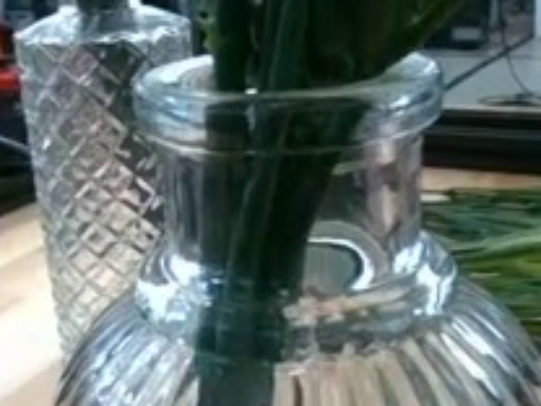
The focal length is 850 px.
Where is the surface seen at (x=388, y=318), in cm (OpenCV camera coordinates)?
(1.2, 1.2, 8.5)

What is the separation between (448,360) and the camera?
0.280ft

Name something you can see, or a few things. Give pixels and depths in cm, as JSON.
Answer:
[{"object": "diamond-cut vase", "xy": [87, 126], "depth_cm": 24.5}]

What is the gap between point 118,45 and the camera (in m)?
0.243

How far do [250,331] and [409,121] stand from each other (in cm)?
2.5

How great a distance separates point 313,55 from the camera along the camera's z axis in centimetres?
8.0

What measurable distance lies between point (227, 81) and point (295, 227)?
0.015 meters

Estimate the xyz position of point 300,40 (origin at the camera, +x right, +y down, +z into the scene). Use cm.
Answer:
(0.3, -1.4, 7.9)

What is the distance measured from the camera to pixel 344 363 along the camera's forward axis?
82 millimetres

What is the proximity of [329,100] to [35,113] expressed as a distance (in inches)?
7.50

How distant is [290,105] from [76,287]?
0.656 ft

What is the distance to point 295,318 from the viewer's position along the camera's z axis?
0.274 ft

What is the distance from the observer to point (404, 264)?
3.46 inches

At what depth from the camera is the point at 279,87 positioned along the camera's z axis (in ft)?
0.262

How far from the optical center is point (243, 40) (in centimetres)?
8.1
